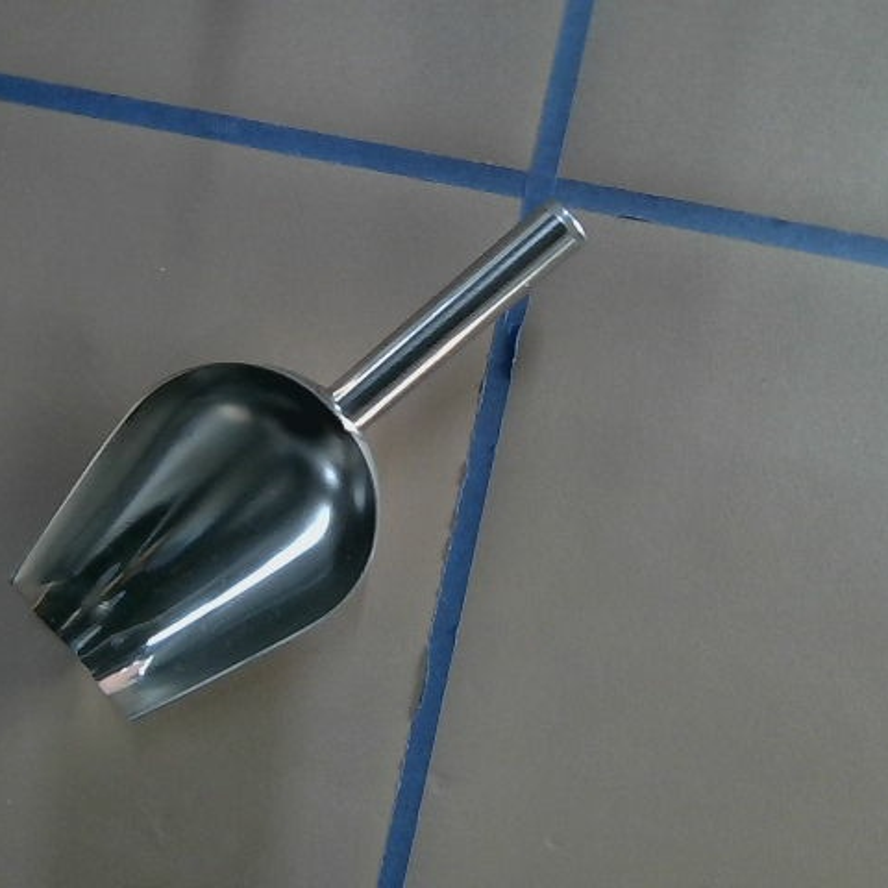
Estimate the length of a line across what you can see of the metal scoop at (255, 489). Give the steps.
Real size ~ 23.8 cm
Edges: (65, 642), (582, 228)
Size in the image = sqrt((582 - 65)**2 + (642 - 228)**2) = 662 px
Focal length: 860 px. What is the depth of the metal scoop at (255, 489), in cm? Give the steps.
Depth = focal length * real size / size in the image = 860 * 23.8 / 662 = 30.9 cm
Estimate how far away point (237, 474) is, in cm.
29.7
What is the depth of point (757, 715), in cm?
32.4
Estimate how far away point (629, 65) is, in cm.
31.6
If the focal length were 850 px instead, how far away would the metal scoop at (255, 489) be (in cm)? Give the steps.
Depth = focal length * real size / size in the image = 850 * 23.8 / 662 = 30.6 cm
